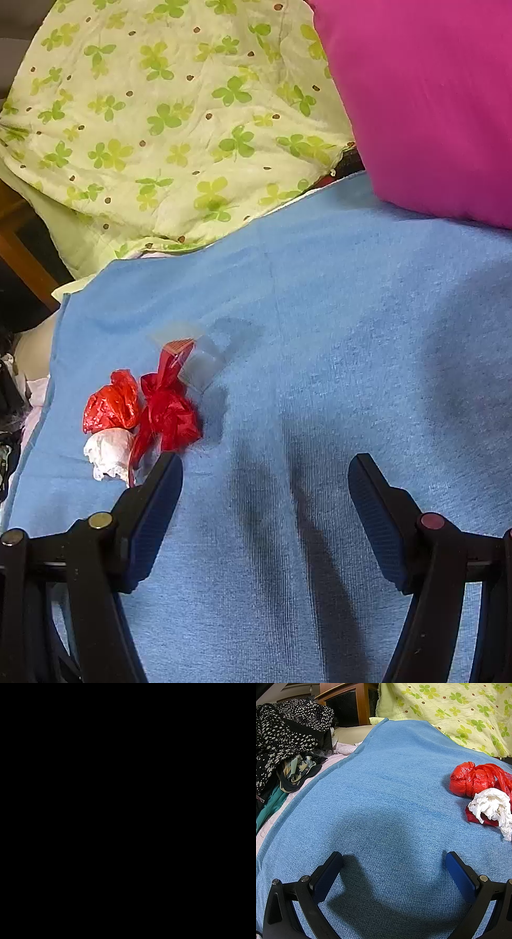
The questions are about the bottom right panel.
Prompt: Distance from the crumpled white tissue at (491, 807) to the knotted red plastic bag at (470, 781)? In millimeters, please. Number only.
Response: 53

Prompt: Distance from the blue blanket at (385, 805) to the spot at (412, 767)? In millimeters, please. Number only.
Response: 125

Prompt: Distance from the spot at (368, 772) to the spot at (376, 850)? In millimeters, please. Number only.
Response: 172

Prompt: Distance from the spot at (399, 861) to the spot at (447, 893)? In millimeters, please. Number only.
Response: 55

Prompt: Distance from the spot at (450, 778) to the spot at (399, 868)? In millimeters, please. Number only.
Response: 148

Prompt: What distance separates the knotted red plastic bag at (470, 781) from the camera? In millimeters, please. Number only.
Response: 137

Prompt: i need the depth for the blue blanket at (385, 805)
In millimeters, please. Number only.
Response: 160

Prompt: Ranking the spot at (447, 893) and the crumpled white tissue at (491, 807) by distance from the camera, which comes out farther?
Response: crumpled white tissue at (491, 807)

